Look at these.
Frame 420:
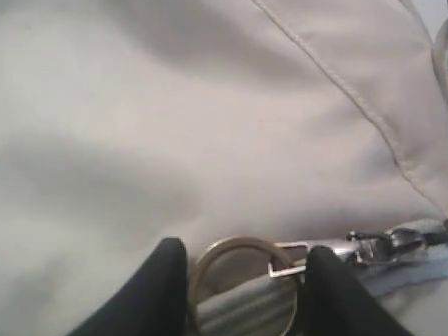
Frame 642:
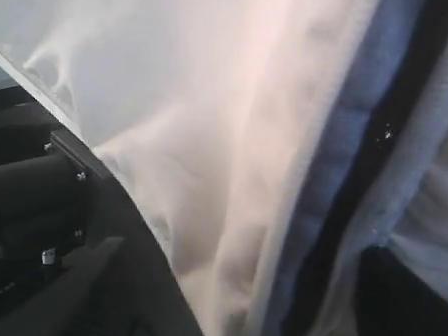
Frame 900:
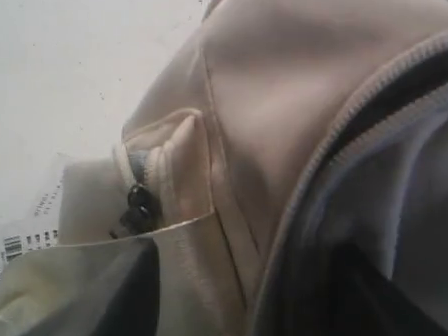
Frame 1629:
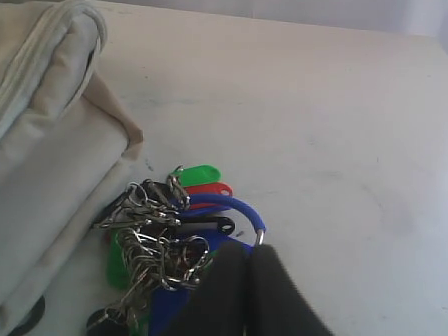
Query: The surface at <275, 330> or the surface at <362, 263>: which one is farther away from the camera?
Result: the surface at <362, 263>
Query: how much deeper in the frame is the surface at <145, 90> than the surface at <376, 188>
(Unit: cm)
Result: 10.5 centimetres
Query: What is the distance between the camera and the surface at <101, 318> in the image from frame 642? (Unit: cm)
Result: 9.9 centimetres
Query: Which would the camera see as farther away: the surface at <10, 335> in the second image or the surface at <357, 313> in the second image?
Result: the surface at <357, 313> in the second image
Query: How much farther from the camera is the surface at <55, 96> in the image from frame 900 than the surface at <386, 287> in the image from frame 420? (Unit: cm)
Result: 19.1 centimetres
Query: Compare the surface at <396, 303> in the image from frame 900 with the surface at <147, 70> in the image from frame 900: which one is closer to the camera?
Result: the surface at <396, 303> in the image from frame 900
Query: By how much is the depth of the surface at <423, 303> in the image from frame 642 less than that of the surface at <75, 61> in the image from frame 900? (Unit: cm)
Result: 23.6 centimetres
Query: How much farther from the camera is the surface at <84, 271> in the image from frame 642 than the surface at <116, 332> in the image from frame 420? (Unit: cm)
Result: 2.2 centimetres
